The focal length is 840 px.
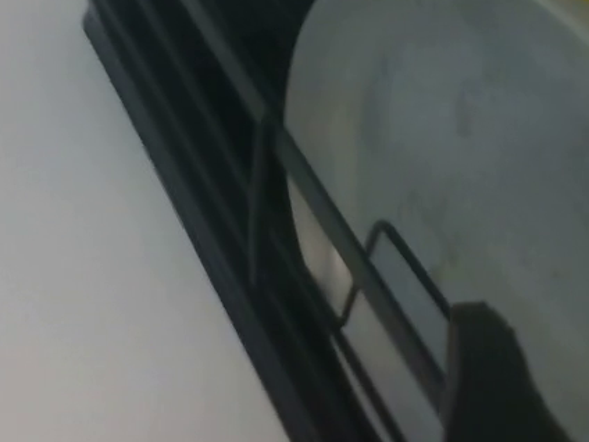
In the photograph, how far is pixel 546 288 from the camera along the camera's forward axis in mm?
213

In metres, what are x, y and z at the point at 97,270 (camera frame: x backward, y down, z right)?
(-0.367, 0.022, -0.086)

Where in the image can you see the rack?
(210, 11)

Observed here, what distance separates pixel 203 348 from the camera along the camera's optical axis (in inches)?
13.70

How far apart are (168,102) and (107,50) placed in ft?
0.229

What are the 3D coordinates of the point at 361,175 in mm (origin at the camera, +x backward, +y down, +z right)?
(-272, -15, 22)

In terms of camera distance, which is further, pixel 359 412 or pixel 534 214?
pixel 359 412

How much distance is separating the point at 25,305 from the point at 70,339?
0.085ft

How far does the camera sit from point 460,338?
0.101 metres

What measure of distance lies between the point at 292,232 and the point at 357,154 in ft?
0.197

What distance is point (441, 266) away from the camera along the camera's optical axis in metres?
0.246

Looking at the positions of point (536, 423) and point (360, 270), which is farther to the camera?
point (360, 270)

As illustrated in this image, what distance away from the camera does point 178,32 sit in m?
0.379

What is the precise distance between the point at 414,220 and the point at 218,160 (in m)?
0.115

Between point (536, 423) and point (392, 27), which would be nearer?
point (536, 423)

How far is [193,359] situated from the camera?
1.131 feet

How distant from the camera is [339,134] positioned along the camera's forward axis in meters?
0.272

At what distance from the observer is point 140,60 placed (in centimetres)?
37.5
